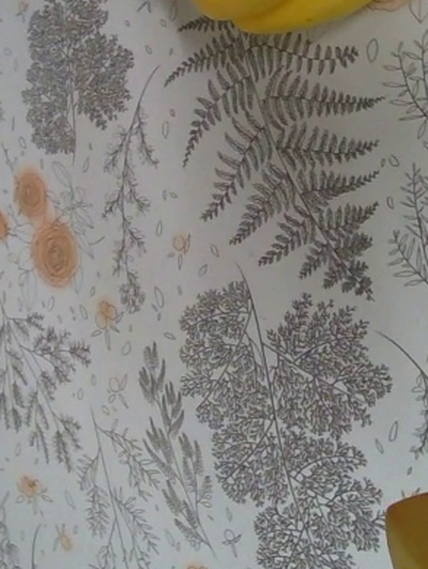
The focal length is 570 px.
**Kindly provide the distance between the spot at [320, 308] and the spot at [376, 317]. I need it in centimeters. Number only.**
2.5

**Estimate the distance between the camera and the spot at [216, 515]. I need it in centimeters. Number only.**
30.3

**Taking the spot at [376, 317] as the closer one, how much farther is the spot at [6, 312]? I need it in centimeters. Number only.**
13.1

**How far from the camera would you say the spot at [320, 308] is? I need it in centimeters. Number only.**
25.7

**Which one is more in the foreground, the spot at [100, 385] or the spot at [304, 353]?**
spot at [304, 353]

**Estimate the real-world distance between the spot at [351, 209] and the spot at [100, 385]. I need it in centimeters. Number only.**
18.0

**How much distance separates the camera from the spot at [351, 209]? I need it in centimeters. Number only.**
24.2

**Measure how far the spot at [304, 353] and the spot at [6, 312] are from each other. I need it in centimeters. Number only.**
21.0

